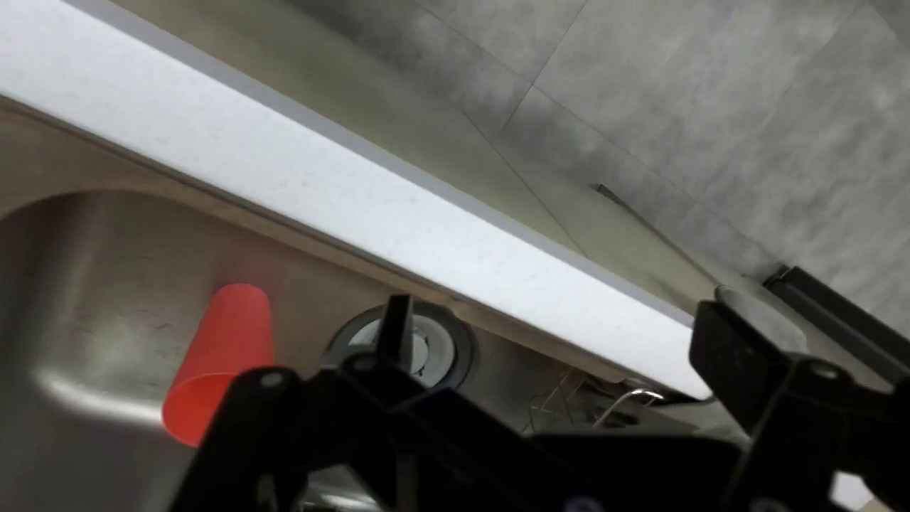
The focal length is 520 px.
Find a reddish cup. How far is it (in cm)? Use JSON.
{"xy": [232, 349], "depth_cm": 44.4}
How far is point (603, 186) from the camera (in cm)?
135.3
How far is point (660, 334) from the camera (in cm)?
42.5
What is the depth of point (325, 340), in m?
0.616
